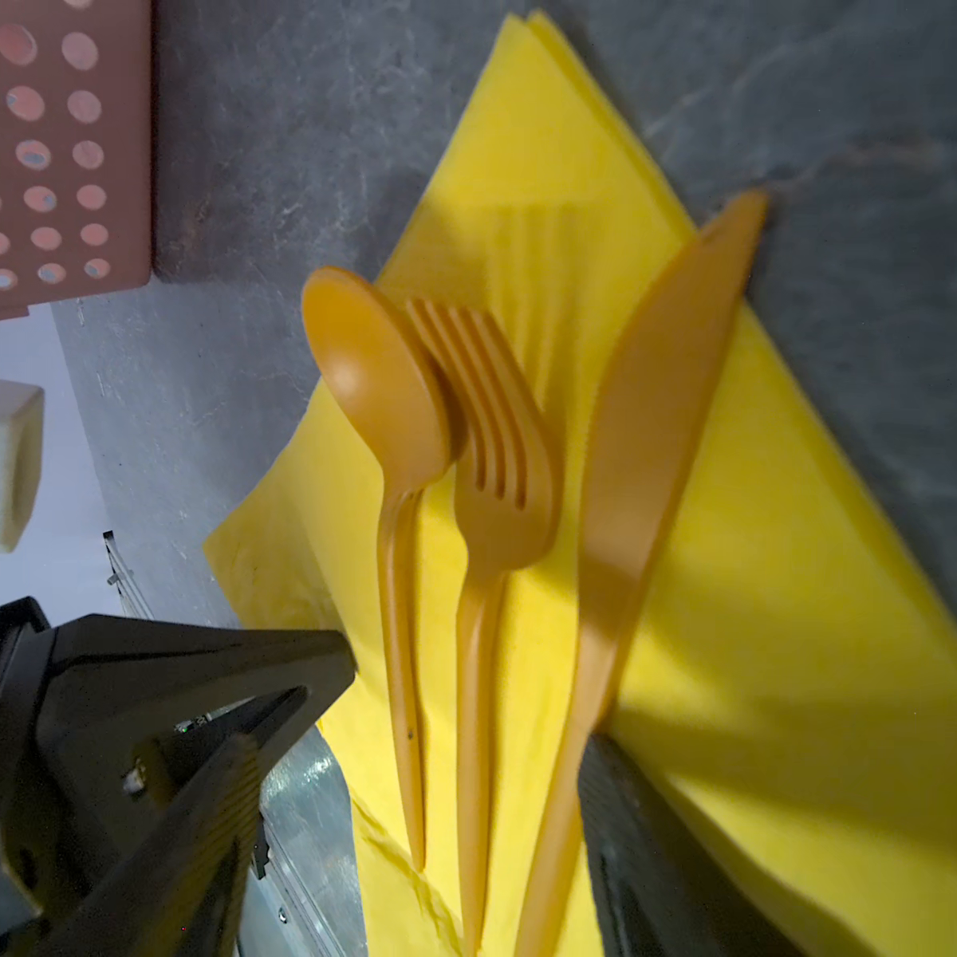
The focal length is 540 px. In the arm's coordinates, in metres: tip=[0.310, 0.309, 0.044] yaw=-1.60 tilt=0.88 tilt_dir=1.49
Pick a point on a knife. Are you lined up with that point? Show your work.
Knife: pixel (659, 398)
Where the gripper would land if lowered straight down: (518, 680)
Offset right in the image ≈ 0.019 m
Offset up in the image ≈ 0.064 m
Image right, in the arm's axes = (cos(yaw), sin(yaw)) = (cos(-1.60), sin(-1.60)) = (-0.029, -1.000)
Image up, in the arm's axes = (-sin(yaw), cos(yaw)) = (1.000, -0.029)
Move = offset right × image right + offset up × image up = 0.019 × (-0.029, -1.000) + 0.064 × (1.000, -0.029) = (0.063, -0.021) m
Goal = tip + move = (0.310, 0.309) + (0.063, -0.021) = (0.373, 0.288) m
Length of the move = √(0.063² + (-0.021)²) = 0.066 m
Lined up (within 0.02 m)? 0.066 ≥ 0.02, so no
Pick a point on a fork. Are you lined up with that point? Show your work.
Fork: pixel (502, 463)
Where the gripper would land if lowered straight down: (518, 680)
Offset right in the image ≈ -0.006 m
Offset up in the image ≈ 0.046 m
Image right, in the arm's axes = (cos(yaw), sin(yaw)) = (cos(-1.60), sin(-1.60)) = (-0.029, -1.000)
Image up, in the arm's axes = (-sin(yaw), cos(yaw)) = (1.000, -0.029)
Move = offset right × image right + offset up × image up = -0.006 × (-0.029, -1.000) + 0.046 × (1.000, -0.029) = (0.046, 0.005) m
Goal = tip + move = (0.310, 0.309) + (0.046, 0.005) = (0.356, 0.314) m
Length of the move = √(0.046² + 0.005²) = 0.046 m
Lined up (within 0.02 m)? 0.046 ≥ 0.02, so no
